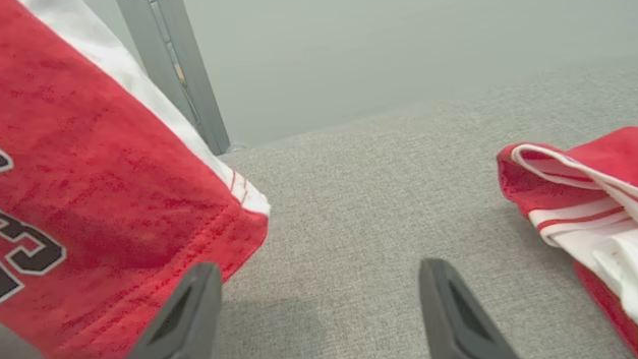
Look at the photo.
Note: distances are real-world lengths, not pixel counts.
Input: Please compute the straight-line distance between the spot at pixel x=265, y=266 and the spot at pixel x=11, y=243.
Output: approximately 135 mm
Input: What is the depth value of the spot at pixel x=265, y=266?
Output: approximately 260 mm
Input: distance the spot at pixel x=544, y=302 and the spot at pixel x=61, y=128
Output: approximately 191 mm
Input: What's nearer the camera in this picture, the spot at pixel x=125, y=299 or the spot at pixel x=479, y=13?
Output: the spot at pixel x=125, y=299
